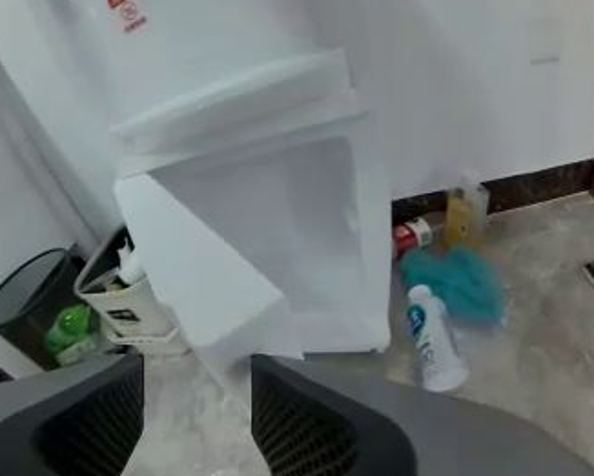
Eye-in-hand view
The distance from the camera to point x=163, y=367 is 0.482 m.
Point x=35, y=201 is at a depth of 0.470 m.
The offset in depth of point x=28, y=172 relative to point x=28, y=35 is 0.159 m.
The camera depth at point x=2, y=20 is 0.250 m.
